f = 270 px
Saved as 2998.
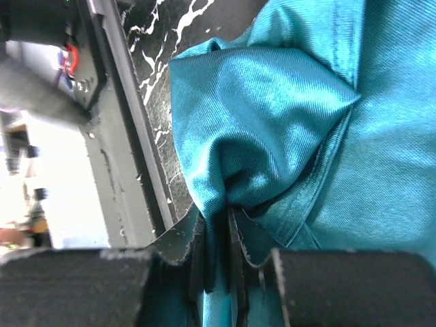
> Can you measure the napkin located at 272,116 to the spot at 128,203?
20.4 cm.
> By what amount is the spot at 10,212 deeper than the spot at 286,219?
68.1 cm.
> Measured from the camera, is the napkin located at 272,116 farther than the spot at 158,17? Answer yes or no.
No.
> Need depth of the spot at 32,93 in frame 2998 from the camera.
27.7 cm.
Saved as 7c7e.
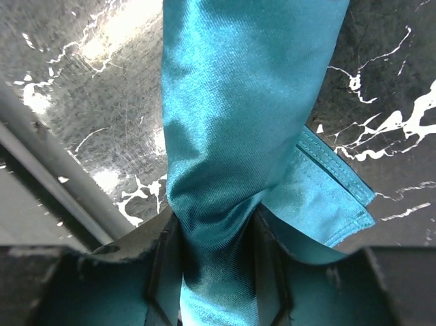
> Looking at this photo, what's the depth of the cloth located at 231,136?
9.9 cm.
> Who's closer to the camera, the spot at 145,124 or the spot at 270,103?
The spot at 270,103.
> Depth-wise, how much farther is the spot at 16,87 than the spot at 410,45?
2.6 cm.
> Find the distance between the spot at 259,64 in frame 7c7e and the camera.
9.2 cm.
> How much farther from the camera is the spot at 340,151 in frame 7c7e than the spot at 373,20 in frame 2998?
4.7 cm.
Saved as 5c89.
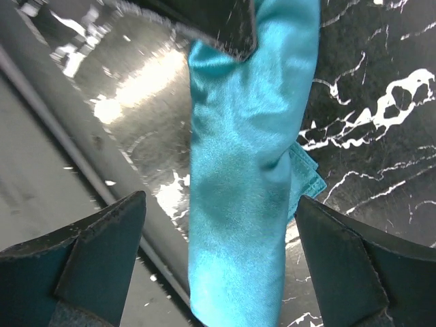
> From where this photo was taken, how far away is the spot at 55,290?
7.1 cm.
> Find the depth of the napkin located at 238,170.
14.8 cm.
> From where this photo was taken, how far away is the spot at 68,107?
19.7 cm.
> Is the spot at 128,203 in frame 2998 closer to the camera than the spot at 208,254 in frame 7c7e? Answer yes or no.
No.
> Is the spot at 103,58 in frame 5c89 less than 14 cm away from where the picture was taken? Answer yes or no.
No.
